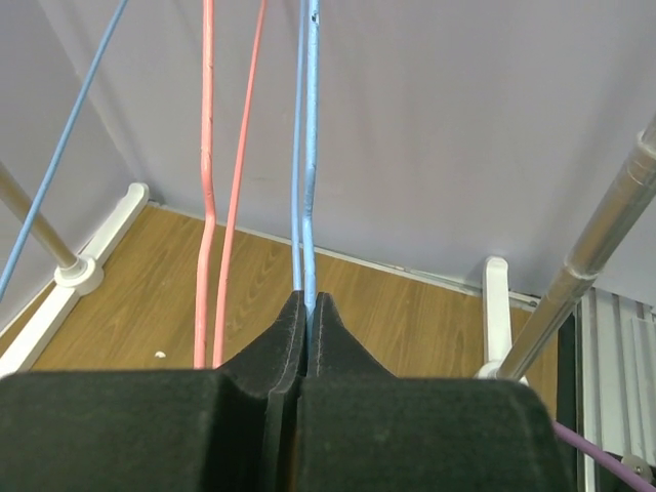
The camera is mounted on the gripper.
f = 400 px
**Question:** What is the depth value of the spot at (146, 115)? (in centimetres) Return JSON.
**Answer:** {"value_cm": 58.1}

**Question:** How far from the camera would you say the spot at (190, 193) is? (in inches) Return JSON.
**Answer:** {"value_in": 27.1}

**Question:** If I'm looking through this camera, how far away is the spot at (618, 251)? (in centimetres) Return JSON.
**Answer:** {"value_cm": 49.4}

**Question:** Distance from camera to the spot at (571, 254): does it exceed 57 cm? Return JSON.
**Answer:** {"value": false}

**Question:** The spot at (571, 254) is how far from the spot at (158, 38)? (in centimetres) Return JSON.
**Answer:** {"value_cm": 49.3}

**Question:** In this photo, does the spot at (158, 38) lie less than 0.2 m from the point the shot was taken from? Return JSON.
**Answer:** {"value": false}

